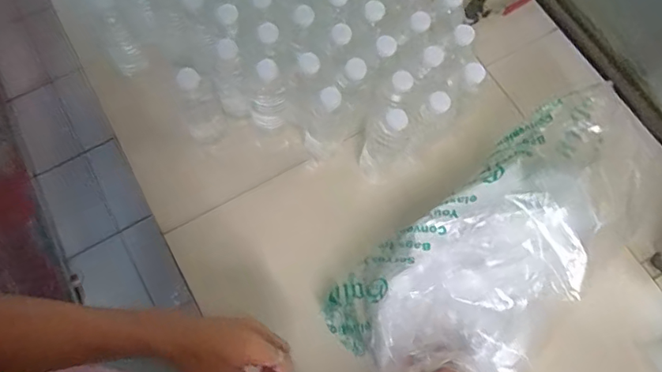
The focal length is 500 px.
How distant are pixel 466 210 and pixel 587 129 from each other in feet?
0.668

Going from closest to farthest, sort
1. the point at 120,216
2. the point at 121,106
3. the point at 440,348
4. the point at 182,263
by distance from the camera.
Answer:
the point at 440,348
the point at 182,263
the point at 121,106
the point at 120,216

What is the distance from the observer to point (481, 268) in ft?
2.261

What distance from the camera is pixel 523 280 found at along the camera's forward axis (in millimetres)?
668

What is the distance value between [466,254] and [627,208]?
0.713 feet

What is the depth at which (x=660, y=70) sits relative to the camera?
2.761 feet

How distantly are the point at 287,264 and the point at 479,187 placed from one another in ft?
1.019

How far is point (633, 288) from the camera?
723 millimetres

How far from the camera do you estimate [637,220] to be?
690 millimetres

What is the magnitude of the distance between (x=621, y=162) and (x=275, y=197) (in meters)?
0.486

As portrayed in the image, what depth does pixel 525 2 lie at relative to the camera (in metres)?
0.886

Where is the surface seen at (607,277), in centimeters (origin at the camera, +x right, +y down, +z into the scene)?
(37.8, 12.6, 71.8)

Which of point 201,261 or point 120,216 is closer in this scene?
point 201,261

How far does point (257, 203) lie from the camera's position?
779 millimetres

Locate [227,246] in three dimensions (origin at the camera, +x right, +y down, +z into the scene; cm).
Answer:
(-16.2, 9.4, 77.3)

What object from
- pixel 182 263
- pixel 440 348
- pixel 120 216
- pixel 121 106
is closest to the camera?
pixel 440 348

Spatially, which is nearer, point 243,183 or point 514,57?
point 243,183

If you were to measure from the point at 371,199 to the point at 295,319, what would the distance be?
22.3 cm

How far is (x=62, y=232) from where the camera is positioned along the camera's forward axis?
1526 mm

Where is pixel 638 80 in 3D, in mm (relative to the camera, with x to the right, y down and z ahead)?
(498, -172, 851)

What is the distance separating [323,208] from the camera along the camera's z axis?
79.6 centimetres

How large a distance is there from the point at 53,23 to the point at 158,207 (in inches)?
48.13

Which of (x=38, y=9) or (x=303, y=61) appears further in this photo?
(x=38, y=9)
